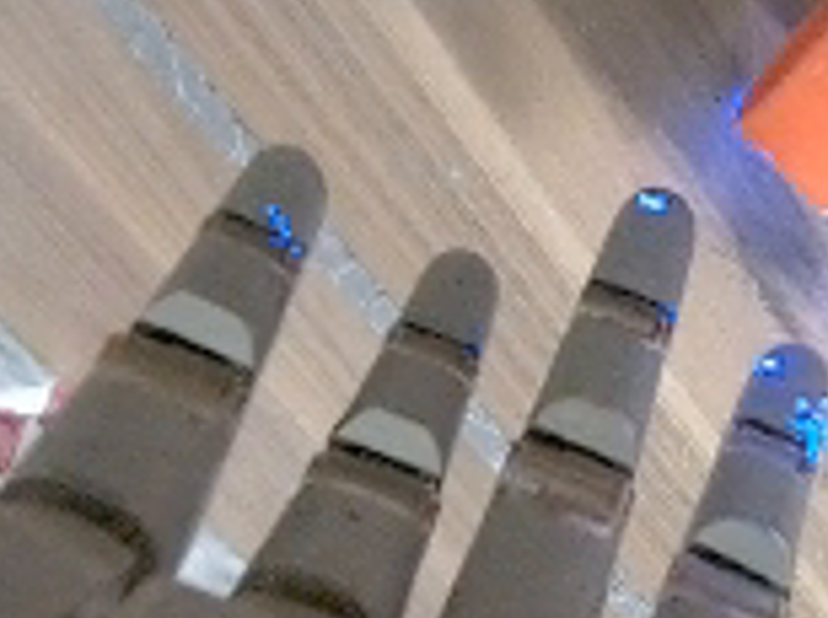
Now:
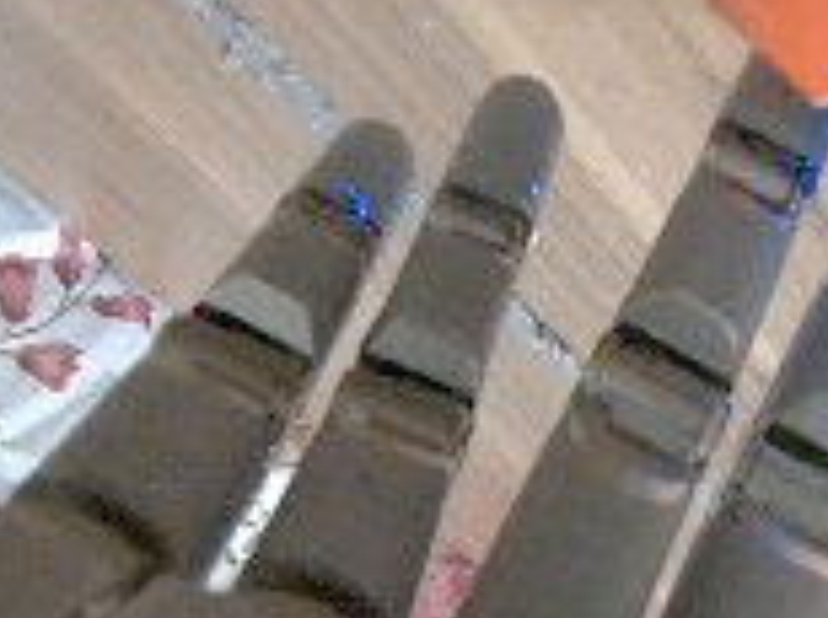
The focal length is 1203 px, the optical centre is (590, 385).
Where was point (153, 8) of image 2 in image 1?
[191, 162]
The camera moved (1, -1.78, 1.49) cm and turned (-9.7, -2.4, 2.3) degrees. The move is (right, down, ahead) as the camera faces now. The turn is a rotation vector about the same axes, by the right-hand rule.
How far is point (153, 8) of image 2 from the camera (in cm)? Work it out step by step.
In image 1: (191, 162)
Lens distortion: small, but non-square pixels can throw off triangulation
Depth by eye ≈ 27.3 cm
